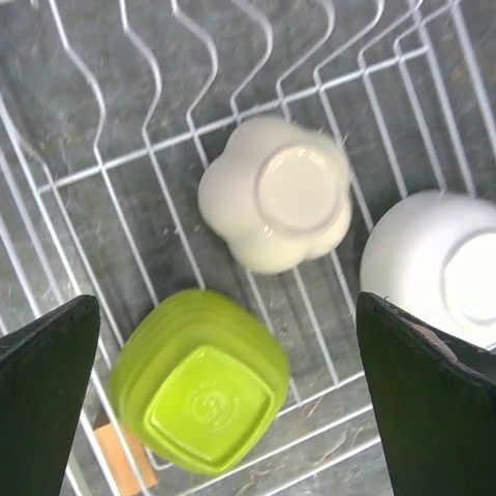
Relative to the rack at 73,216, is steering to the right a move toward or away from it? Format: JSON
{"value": "away from"}
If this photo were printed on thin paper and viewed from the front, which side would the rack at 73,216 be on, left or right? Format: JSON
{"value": "left"}
